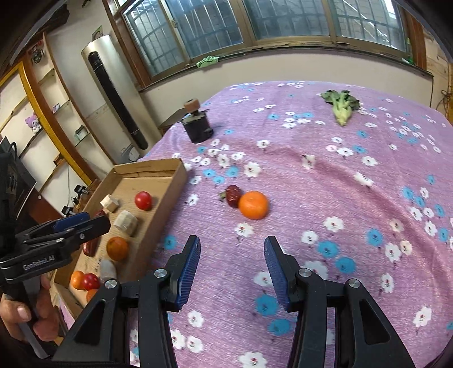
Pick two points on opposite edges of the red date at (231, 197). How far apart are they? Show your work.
True span ≈ 2.8 cm
Edges: (229, 205), (236, 185)
Span in pixels = sqrt((236 - 229)^2 + (205 - 185)^2) = 21 px
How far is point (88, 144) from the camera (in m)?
1.40
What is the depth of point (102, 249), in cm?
22.9
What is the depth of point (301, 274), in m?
0.07
